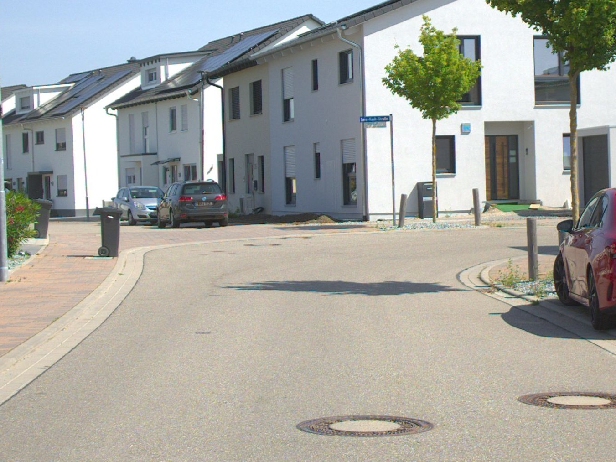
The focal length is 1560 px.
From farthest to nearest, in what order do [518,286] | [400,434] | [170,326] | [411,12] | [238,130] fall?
1. [238,130]
2. [411,12]
3. [518,286]
4. [170,326]
5. [400,434]

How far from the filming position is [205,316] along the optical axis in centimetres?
1745

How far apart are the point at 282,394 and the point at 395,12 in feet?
121

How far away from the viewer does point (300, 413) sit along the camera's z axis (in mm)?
10331

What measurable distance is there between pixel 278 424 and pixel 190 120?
6649cm

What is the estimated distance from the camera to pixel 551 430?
9748 millimetres

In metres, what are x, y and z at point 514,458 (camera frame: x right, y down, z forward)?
(1.16, 1.27, 8.76)

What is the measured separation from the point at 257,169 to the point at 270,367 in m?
50.2

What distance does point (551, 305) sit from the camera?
1903cm

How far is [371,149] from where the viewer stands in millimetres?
48555

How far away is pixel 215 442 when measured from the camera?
30.2 ft

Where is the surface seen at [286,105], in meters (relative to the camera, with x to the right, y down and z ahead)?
(-0.82, -4.67, 58.44)

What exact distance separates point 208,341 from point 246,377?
265 centimetres

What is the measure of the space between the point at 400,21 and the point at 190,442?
39318 millimetres

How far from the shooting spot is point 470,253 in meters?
30.6

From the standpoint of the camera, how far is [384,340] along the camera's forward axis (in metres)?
15.1

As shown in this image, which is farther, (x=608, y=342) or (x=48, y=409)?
(x=608, y=342)

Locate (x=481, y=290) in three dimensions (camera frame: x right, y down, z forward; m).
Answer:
(2.43, 0.82, 21.87)

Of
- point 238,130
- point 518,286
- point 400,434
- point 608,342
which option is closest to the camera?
point 400,434

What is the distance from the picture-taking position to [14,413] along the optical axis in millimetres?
10373

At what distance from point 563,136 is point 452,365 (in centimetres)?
3702

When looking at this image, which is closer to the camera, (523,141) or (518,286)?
(518,286)

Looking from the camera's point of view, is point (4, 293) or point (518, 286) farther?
point (518, 286)
